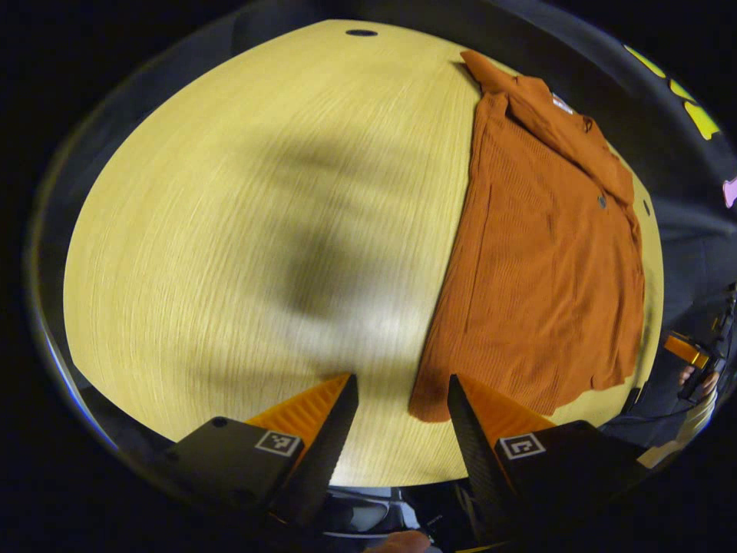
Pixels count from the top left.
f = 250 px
> Compare the depth of point <344, 408> and point <404, 206>. Which is farther?
point <404, 206>
> Who's closer to the camera, point <480, 157> or point <270, 207>?
point <270, 207>
> Estimate the camera's range to point <373, 246>. I need it in cm. Number only.
15.1
